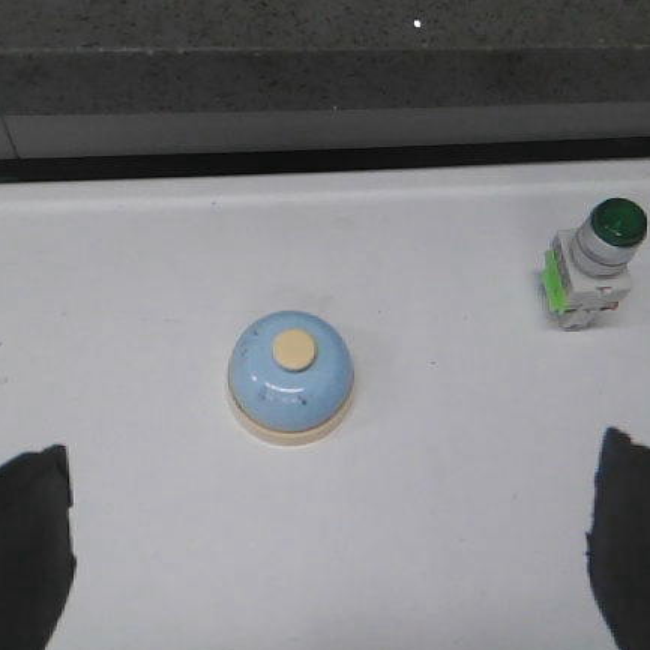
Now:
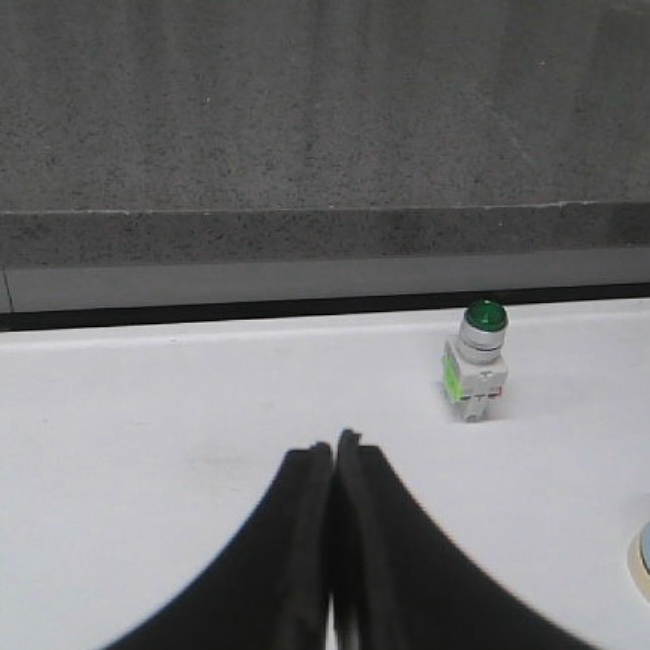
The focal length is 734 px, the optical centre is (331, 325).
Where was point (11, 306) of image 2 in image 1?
[15, 152]
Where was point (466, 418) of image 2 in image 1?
[565, 326]
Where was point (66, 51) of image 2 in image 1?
out of view
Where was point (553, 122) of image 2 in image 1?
out of view
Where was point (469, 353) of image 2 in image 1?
[586, 264]
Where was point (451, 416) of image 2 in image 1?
[546, 321]
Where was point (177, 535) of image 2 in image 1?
[224, 469]
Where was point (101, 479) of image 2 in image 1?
[135, 394]
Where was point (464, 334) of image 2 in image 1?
[584, 239]
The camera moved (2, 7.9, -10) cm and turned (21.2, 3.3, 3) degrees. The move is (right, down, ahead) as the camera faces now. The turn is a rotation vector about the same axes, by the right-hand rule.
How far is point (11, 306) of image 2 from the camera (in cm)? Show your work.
In image 1: (15, 152)
Lens distortion: small
With the camera's turn undone = (15, 152) rotated by (-21.2, -3.3, -3) degrees = (-34, 445)
Parallax in y = 445 - 306 = 139 px
Pixels from centre = 445 - 325 = 120 px
Depth = (focal length * move down - pixels from centre * move ahead) / parallax = (734 * 7.9 - 120 * (-10)) / 139 = (5798.6 - (-1200)) / 139 = 6998.6 / 139 = 50.3 cm
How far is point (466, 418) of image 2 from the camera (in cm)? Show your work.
In image 1: (565, 326)
Lens distortion: small
With the camera's turn undone = (565, 326) rotated by (-21.2, -3.3, -3) degrees = (540, 596)
Parallax in y = 596 - 418 = 178 px
Pixels from centre = 596 - 325 = 271 px
Depth = (focal length * move down - pixels from centre * move ahead) / parallax = (734 * 7.9 - 271 * (-10)) / 178 = (5798.6 - (-2710)) / 178 = 8508.6 / 178 = 47.8 cm
